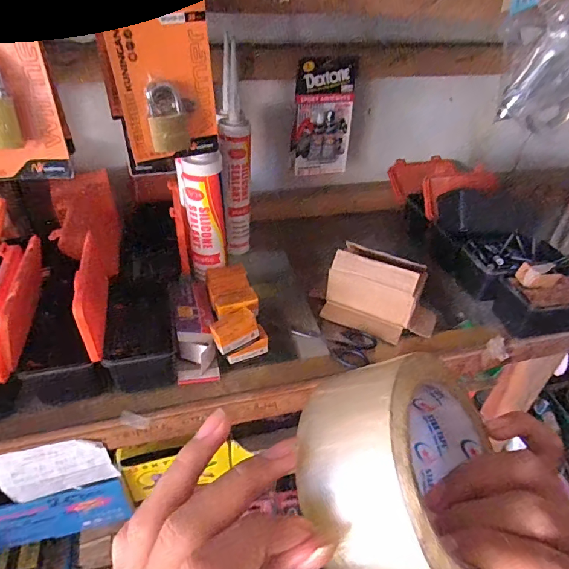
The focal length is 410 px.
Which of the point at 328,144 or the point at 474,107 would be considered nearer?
the point at 328,144

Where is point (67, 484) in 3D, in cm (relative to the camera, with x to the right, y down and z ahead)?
(-25.4, 23.4, 48.0)

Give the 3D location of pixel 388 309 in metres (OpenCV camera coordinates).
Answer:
(0.142, 0.034, 0.561)

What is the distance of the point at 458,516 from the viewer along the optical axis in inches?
7.17

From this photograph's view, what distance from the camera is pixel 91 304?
0.424 meters

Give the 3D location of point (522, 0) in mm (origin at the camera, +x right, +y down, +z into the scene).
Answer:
(212, -252, 365)

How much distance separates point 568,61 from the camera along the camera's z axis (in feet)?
1.260

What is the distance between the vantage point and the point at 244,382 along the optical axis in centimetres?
49.5

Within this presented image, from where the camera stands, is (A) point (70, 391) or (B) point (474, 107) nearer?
(A) point (70, 391)

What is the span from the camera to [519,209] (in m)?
0.959

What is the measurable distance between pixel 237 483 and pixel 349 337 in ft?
1.375

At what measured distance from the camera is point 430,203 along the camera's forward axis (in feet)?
2.287

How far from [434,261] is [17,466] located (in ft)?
2.154

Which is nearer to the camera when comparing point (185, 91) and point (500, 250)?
point (185, 91)

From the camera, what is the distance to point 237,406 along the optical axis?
482mm

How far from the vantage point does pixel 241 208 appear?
0.666 metres

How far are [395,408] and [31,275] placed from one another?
437 mm

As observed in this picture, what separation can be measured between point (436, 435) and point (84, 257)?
389 mm

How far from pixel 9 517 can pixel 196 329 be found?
0.345 m

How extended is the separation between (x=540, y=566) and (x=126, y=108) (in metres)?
0.310

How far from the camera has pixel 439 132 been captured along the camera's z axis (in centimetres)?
79.8

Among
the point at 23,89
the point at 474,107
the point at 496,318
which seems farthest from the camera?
the point at 474,107

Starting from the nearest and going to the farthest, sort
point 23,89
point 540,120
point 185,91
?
point 23,89 < point 185,91 < point 540,120
